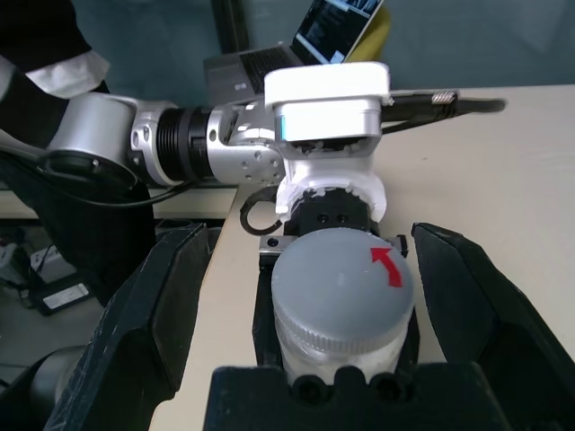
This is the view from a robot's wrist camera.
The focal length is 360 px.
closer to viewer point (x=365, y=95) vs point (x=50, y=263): Point (x=365, y=95).
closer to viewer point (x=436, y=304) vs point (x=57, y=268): Point (x=436, y=304).
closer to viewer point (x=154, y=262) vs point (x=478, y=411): Point (x=478, y=411).
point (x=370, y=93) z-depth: 0.168 m.
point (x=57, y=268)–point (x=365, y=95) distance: 1.098 m.
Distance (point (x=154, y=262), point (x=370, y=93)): 0.126 m.
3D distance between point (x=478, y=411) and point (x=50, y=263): 1.164 m.
